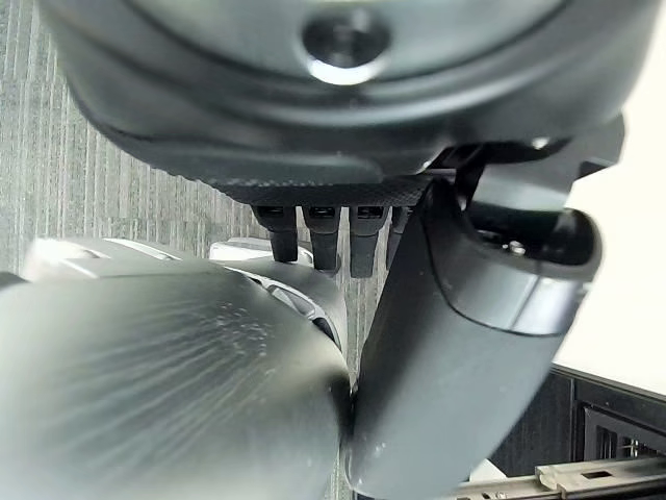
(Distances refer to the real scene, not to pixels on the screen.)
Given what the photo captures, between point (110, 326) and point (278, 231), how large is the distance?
0.086 m

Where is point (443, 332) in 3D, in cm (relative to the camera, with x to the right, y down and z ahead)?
(1.8, 1.3, 6.0)

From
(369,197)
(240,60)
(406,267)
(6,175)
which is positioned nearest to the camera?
(240,60)

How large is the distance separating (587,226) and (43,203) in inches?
31.74

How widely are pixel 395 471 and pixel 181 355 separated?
65 mm

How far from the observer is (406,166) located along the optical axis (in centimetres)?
6.2

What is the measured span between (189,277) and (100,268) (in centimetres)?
3.1

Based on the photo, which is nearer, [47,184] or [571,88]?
[571,88]

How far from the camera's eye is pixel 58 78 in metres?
0.572

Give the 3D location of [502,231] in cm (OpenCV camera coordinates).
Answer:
(3.1, -0.6, 6.3)

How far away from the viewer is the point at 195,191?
606 millimetres

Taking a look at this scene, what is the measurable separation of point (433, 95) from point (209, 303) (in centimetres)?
7.2

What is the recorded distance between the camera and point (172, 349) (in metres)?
0.068

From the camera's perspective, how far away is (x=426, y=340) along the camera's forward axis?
0.208 ft

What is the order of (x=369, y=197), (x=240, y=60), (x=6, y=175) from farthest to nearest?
(x=6, y=175), (x=369, y=197), (x=240, y=60)

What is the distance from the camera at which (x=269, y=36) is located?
43 mm

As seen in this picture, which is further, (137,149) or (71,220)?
(71,220)

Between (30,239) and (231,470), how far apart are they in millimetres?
771

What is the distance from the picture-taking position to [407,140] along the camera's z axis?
0.174 feet

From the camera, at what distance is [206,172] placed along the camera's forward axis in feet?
0.202

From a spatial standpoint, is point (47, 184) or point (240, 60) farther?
point (47, 184)

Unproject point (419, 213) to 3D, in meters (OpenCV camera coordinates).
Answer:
(0.015, -0.011, 0.067)

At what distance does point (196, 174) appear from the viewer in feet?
0.204
